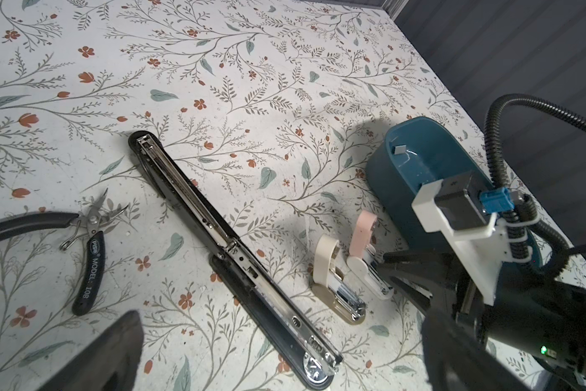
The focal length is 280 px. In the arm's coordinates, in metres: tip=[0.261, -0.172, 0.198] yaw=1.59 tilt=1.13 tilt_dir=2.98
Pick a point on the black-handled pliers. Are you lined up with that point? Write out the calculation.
Black-handled pliers: at (92, 222)
Where the gripper would land if it went straight down: (199, 363)
Gap right in the picture ≈ -0.110 m
Gap up in the picture ≈ 0.096 m
Picture right, in the arm's axes = (cos(yaw), sin(yaw)) = (cos(1.59), sin(1.59)) = (-0.019, 1.000)
Picture up, in the arm's axes = (-sin(yaw), cos(yaw)) = (-1.000, -0.019)
Move = gap right × picture right + gap up × picture up = -0.110 × (-0.019, 1.000) + 0.096 × (-1.000, -0.019) = (-0.094, -0.112) m
Goal = tip + move = (0.261, -0.172) + (-0.094, -0.112) = (0.167, -0.284) m
Length of the move = √((-0.094)² + (-0.112)²) = 0.146 m
Lined up (within 0.02 m)? 0.146 ≥ 0.02, so no
